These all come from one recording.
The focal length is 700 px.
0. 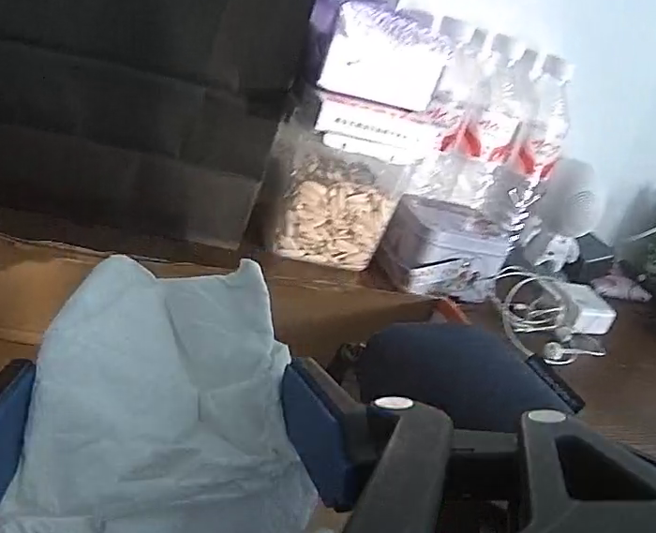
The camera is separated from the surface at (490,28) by 66 cm.
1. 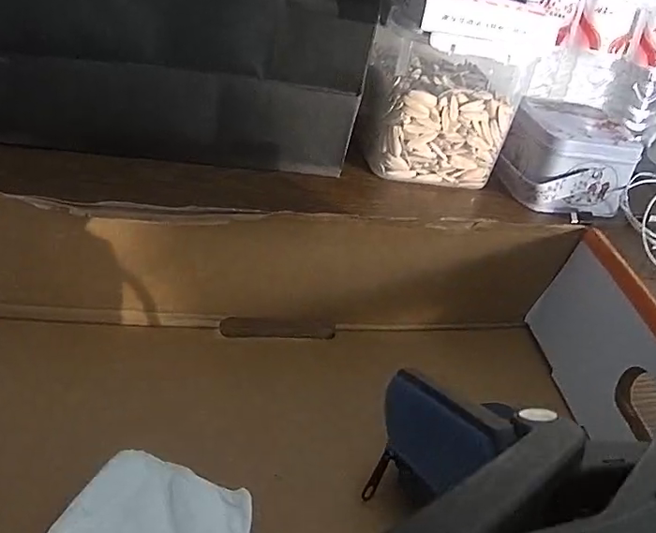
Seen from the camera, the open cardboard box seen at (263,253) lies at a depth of 32 cm.
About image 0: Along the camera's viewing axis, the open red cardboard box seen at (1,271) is 34 cm out.
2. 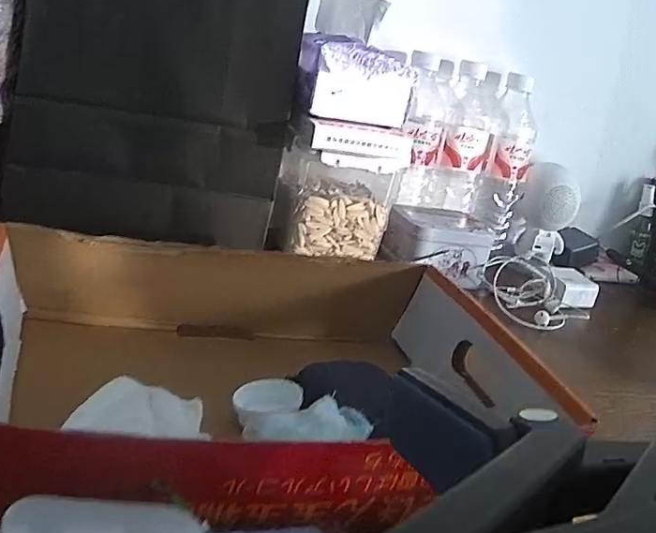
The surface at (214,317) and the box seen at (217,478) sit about 23 cm from each other.
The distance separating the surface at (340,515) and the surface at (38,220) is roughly 44 cm.
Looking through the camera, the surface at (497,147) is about 79 cm away.
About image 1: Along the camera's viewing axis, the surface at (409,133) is 48 cm out.
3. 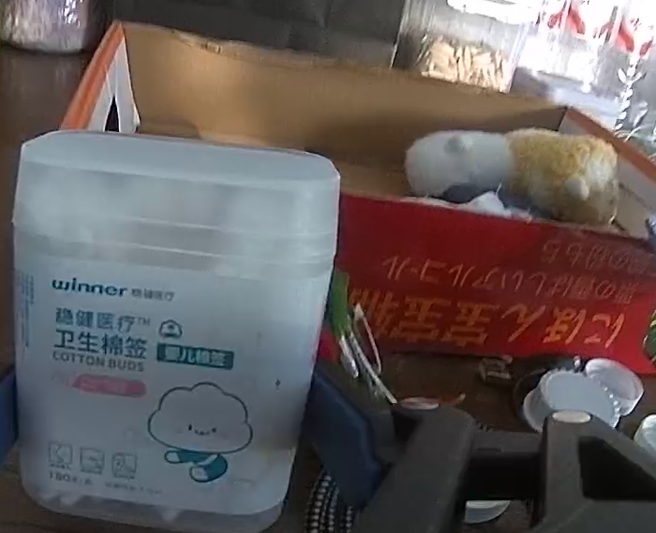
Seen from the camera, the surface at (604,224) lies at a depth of 40 cm.
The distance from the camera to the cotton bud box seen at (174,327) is 12 cm.
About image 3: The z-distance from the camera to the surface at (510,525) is 22 cm.
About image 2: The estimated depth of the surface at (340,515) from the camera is 32 cm.
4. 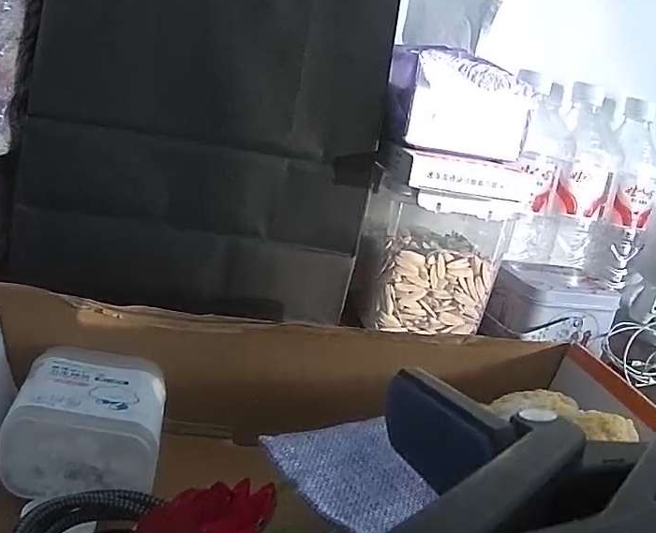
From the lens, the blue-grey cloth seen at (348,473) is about 26 cm away.
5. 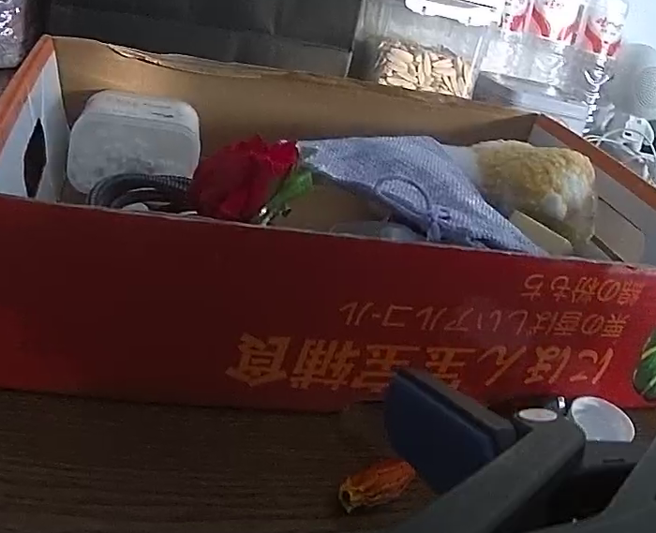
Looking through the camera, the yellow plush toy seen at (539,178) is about 36 cm away.
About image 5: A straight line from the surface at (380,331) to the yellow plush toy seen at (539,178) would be 17 cm long.
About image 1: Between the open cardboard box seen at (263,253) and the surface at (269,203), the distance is 14 cm.
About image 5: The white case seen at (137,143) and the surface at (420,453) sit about 24 cm from each other.
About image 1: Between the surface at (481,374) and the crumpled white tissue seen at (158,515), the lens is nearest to the crumpled white tissue seen at (158,515).
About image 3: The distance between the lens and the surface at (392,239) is 25 cm.
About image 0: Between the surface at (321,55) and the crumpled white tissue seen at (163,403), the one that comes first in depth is the crumpled white tissue seen at (163,403).
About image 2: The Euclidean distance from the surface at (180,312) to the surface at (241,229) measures 18 cm.
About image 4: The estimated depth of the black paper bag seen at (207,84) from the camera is 47 cm.
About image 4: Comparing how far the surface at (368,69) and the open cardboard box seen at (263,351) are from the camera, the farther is the surface at (368,69).
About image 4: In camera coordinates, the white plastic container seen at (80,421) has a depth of 26 cm.
